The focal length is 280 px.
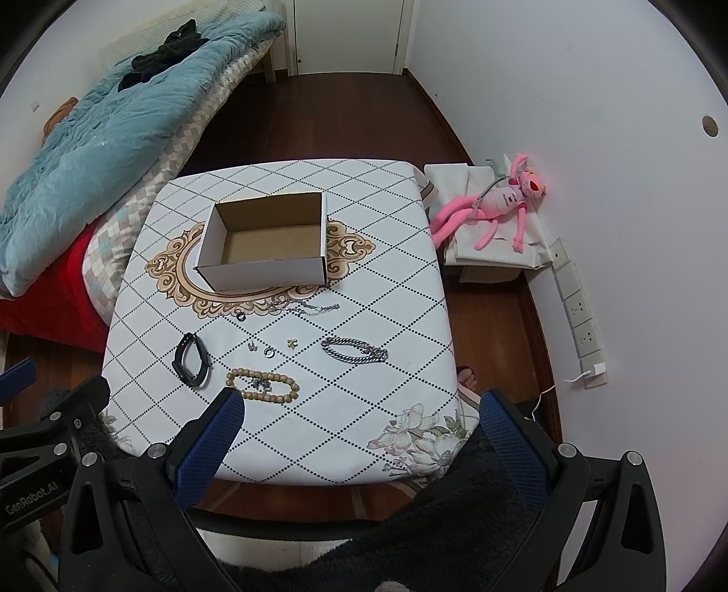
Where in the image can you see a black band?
[194,359]

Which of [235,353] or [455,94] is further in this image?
[455,94]

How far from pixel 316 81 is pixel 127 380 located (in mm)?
2203

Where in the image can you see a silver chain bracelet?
(354,349)

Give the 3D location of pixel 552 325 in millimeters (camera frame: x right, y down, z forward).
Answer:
(596, 51, 732)

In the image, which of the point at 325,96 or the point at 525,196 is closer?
the point at 525,196

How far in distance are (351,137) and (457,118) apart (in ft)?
1.846

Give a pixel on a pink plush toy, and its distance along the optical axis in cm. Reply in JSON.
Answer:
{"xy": [497, 200], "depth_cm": 75.7}

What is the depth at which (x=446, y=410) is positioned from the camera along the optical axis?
1.108 feet

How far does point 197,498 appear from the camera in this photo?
2.43 inches

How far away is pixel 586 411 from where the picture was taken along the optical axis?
0.566m

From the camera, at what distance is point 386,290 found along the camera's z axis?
0.404 m

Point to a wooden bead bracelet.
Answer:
(262, 386)

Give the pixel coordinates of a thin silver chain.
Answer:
[301, 308]

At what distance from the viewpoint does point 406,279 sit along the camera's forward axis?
412 millimetres

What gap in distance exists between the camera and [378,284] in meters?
0.406

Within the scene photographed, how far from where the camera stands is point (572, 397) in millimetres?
632

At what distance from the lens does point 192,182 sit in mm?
481

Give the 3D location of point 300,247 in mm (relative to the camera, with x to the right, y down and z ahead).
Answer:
(-94, -95, 420)

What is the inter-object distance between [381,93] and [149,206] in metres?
1.731

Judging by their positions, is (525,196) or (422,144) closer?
(525,196)

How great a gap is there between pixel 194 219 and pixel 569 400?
1.056 meters
